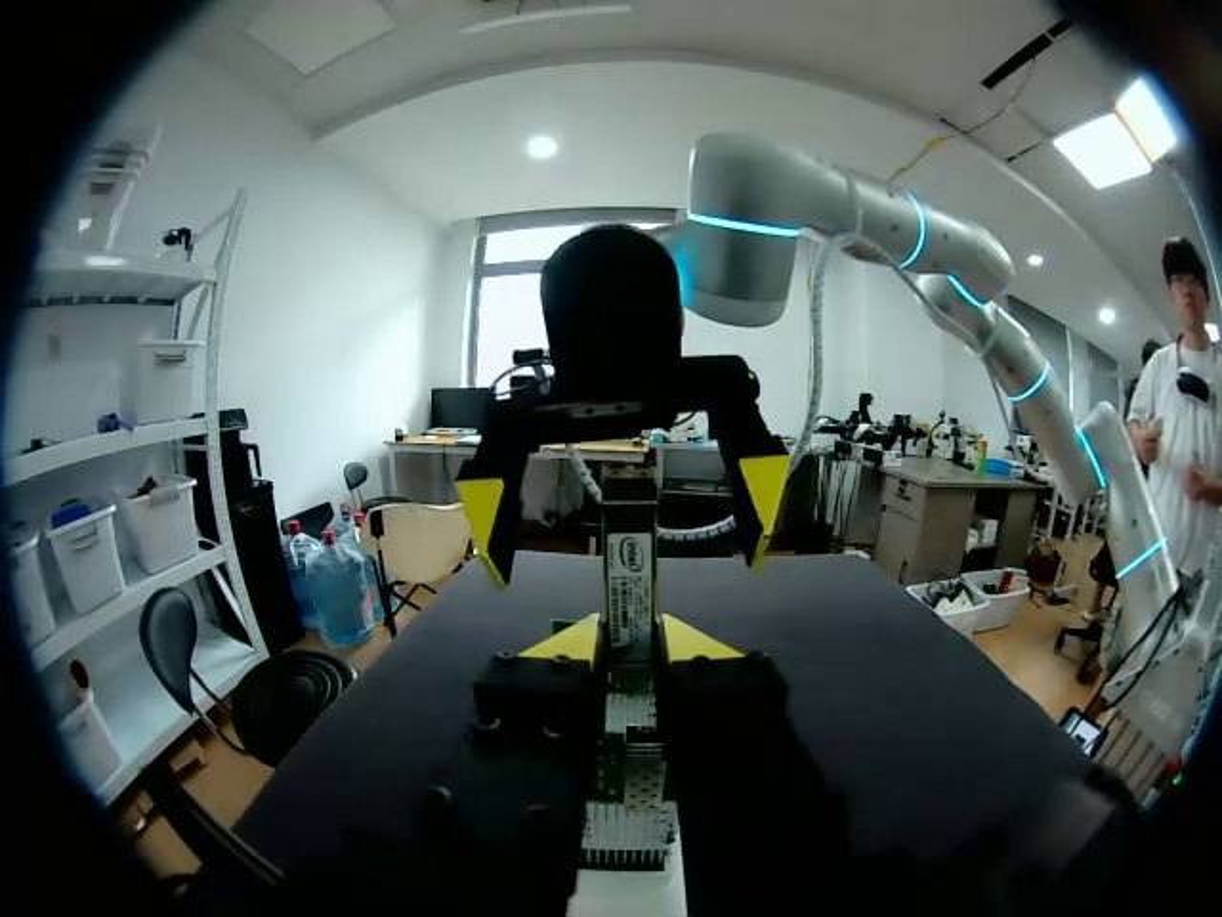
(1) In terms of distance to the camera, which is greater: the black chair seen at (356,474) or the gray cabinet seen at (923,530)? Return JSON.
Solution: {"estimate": "black chair"}
